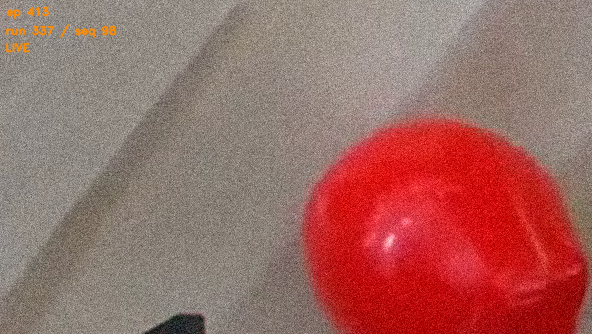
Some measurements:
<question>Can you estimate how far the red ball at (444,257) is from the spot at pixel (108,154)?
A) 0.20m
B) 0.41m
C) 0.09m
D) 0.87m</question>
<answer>C) 0.09m</answer>
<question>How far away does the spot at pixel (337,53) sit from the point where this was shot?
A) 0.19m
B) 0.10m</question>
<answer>A) 0.19m</answer>
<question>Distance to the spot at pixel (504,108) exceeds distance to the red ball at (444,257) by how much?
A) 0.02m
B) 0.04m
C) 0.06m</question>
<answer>C) 0.06m</answer>
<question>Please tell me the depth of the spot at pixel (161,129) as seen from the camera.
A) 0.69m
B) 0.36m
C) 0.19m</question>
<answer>C) 0.19m</answer>
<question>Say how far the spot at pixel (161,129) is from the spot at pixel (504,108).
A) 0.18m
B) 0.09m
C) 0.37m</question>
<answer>B) 0.09m</answer>
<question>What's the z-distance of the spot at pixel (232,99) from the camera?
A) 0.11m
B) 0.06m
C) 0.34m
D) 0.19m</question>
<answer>D) 0.19m</answer>
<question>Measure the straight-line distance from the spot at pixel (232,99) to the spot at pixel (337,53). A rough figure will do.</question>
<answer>0.03m</answer>
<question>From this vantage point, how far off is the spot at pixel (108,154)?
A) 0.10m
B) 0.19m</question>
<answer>B) 0.19m</answer>
